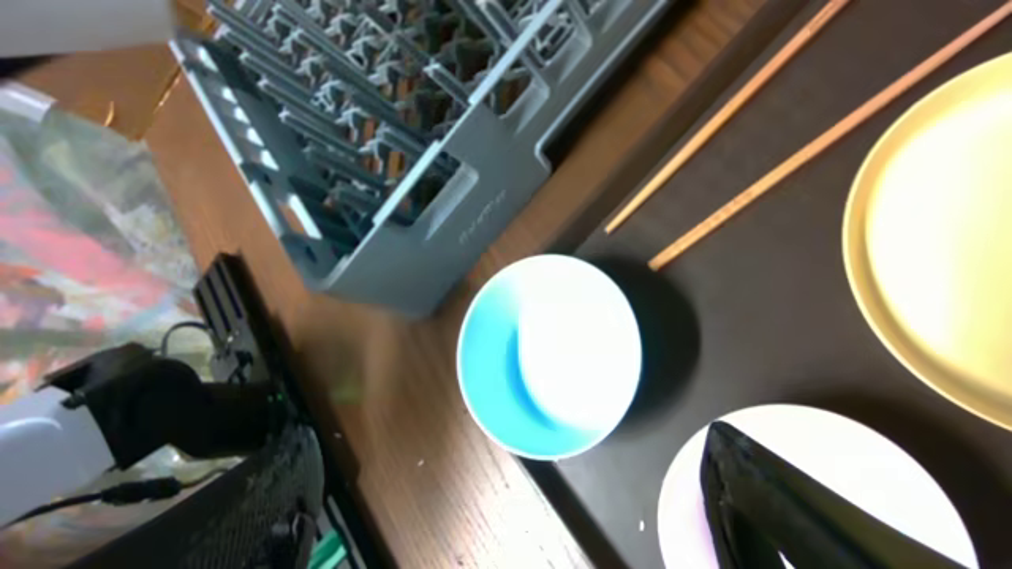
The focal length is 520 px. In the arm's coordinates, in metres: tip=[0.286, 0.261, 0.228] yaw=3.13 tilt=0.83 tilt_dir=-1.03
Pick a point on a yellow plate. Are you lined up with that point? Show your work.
Yellow plate: at (928, 204)
Spot straight below the gripper: (708, 434)
Offset right in the image ~ 0.118 m
Offset up in the image ~ 0.114 m
Image right, in the arm's axes = (cos(yaw), sin(yaw)) = (cos(3.13), sin(3.13)) = (-1.000, 0.012)
Image up, in the arm's axes = (-sin(yaw), cos(yaw)) = (-0.012, -1.000)
Move = offset right * image right + offset up * image up = 0.118 * (-1.000, 0.012) + 0.114 * (-0.012, -1.000) = (-0.119, -0.113) m
New position = tip + move = (0.286, 0.261) + (-0.119, -0.113) = (0.167, 0.148) m
Length of the move = sqrt((-0.119)**2 + (-0.113)**2) = 0.164 m
Lined up (within 0.02 m)? 0.164 >= 0.02, so no
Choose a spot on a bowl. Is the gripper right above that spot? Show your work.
Bowl: at (549, 350)
Spot straight below the gripper: (708, 434)
Offset right in the image ~ -0.096 m
Offset up in the image ~ 0.052 m
Image right, in the arm's axes = (cos(yaw), sin(yaw)) = (cos(3.13), sin(3.13)) = (-1.000, 0.012)
Image up, in the arm's axes = (-sin(yaw), cos(yaw)) = (-0.012, -1.000)
Move = offset right * image right + offset up * image up = -0.096 * (-1.000, 0.012) + 0.052 * (-0.012, -1.000) = (0.095, -0.053) m
New position = tip + move = (0.286, 0.261) + (0.095, -0.053) = (0.381, 0.208) m
Length of the move = sqrt(0.095**2 + (-0.053)**2) = 0.109 m
Lined up (within 0.02 m)? 0.109 >= 0.02, so no
